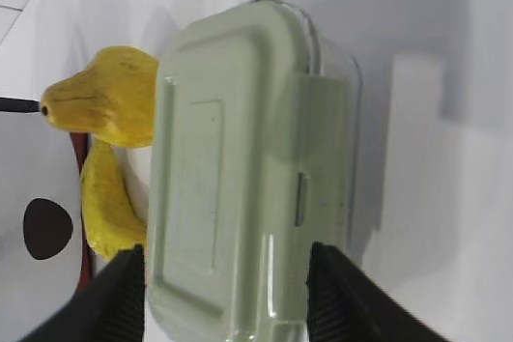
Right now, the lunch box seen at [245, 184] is 2.1 inches from the gripper tips.
